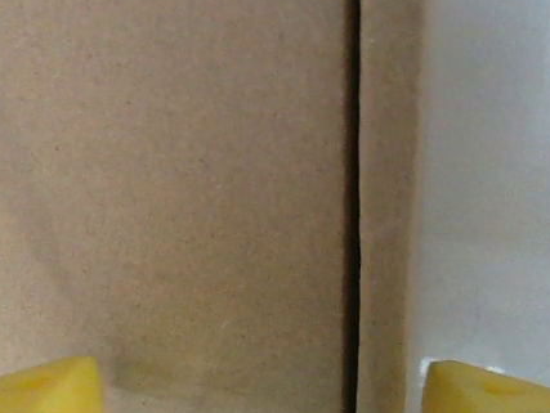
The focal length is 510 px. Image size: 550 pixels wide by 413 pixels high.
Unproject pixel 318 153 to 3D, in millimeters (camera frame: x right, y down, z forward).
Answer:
(10, -12, 113)

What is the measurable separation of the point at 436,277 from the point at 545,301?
2.4 centimetres

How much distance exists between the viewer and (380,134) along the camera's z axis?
0.11 m

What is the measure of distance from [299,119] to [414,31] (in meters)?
0.03

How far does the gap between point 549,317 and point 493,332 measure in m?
0.01

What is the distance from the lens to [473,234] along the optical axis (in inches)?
4.68

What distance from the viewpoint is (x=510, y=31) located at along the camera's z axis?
10.5 centimetres

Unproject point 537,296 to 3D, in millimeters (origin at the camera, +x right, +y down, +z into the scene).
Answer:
(60, 21, 118)

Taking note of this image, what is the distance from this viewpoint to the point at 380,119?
0.11 meters

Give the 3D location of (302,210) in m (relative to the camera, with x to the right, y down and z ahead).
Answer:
(0.006, 0.001, 0.115)

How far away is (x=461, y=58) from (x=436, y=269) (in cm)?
4.9

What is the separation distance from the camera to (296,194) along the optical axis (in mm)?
115

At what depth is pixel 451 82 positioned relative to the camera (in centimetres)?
11.1

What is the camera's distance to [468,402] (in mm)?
77

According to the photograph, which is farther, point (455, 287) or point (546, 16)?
point (455, 287)

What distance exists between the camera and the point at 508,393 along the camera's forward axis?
0.08 m

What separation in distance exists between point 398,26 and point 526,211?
0.163 feet

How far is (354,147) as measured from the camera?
111 millimetres
